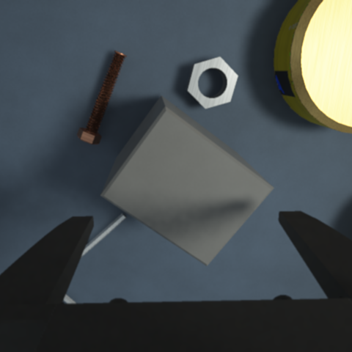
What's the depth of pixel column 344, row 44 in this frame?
about 18.0cm
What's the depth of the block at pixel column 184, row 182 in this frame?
about 15.4cm
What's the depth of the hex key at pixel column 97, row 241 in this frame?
about 23.6cm
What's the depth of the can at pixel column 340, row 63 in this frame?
about 18.3cm
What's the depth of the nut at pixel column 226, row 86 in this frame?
about 20.5cm
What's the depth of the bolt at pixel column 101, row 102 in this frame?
about 20.6cm
